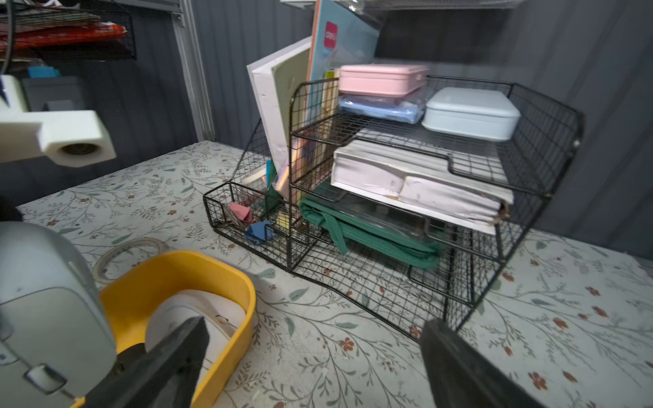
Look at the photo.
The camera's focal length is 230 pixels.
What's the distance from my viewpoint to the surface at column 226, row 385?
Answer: It's about 9.3 in away.
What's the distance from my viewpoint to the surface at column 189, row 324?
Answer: It's about 3.4 in away.
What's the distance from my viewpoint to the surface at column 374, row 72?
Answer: It's about 10.5 in away.
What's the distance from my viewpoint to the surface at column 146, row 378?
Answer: It's about 2.5 in away.
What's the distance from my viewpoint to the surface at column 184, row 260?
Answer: It's about 11.5 in away.
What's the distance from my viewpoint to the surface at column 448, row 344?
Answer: It's about 3.1 in away.
